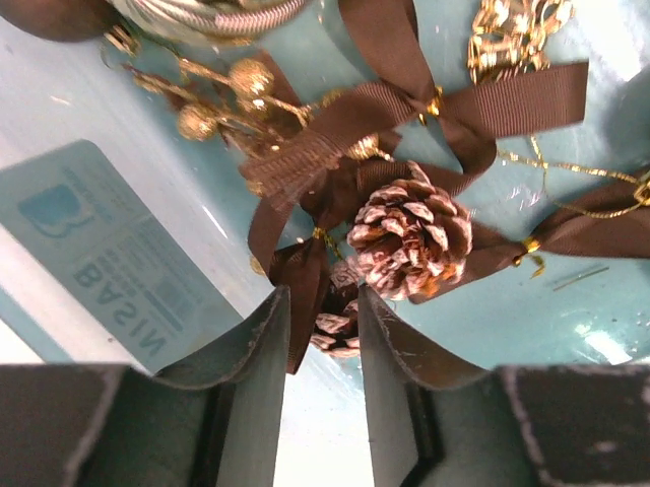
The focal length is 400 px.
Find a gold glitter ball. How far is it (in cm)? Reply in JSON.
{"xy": [367, 147], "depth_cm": 13.8}
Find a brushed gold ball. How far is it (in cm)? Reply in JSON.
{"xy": [251, 78], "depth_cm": 12.8}
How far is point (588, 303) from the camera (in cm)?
17.1
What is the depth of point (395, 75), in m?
0.134
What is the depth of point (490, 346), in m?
0.189
